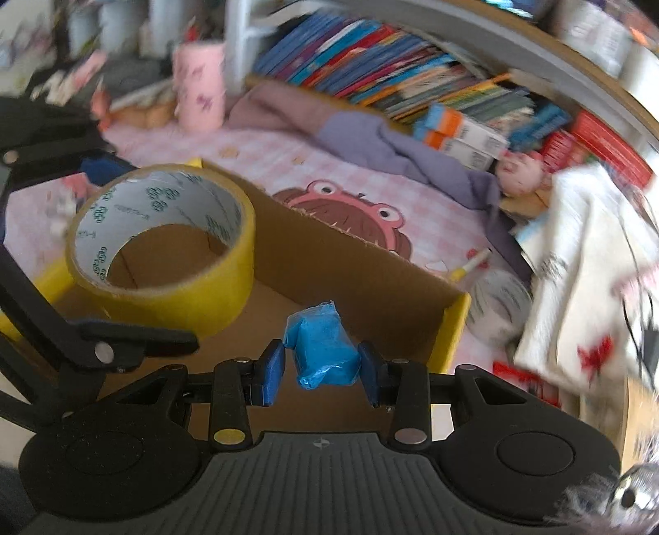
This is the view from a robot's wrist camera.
depth separation the pink counter at x=433, y=231 to the point at x=421, y=129 ... 65 mm.
camera range to the point at x=511, y=96 ... 388 mm.
the blue wrapped packet at x=323, y=350 depth ... 122 mm.
the blue wrapped packet at x=323, y=350 distance from the pink counter at x=433, y=231 ... 333 mm.
nearer to lens (the point at x=405, y=230 / the point at x=170, y=44) ... The point at x=405, y=230.
the point at x=160, y=78 range from camera ... 560 mm.
range delta the point at x=328, y=45 minus the point at x=185, y=359 ... 244 mm.
